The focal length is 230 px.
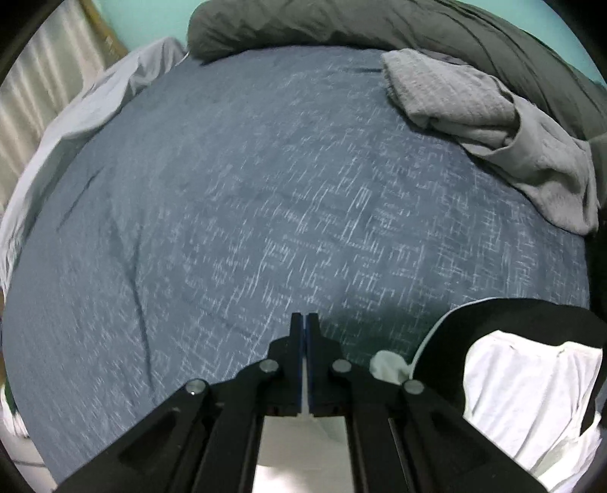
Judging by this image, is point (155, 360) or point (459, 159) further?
point (459, 159)

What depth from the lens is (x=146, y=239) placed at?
0.201 m

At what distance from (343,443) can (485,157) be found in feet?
0.902

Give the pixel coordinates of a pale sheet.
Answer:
[76,113]

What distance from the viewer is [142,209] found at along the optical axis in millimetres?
223

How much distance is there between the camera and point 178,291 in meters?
0.170

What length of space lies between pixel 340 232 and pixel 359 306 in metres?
0.056

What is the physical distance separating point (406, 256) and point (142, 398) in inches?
9.35

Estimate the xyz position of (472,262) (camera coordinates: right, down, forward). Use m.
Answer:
(0.128, 0.001, 0.143)

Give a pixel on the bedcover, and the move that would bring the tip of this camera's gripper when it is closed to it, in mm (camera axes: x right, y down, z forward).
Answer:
(265, 189), offset (-34, -99, 69)

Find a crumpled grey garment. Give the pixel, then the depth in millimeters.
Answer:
[474,113], 143 millimeters

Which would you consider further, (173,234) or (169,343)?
(173,234)

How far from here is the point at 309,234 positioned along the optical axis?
17.2 centimetres

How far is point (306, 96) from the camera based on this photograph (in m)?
0.260

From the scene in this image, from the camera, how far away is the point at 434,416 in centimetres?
5.2

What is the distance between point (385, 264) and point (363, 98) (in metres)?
0.230

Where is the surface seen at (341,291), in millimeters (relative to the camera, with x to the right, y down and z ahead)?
(25, 20, 151)

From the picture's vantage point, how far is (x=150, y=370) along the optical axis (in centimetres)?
14.4

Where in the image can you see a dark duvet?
(379,22)

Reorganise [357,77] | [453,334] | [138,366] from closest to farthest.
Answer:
[453,334]
[138,366]
[357,77]

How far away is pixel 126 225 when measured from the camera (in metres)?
0.218
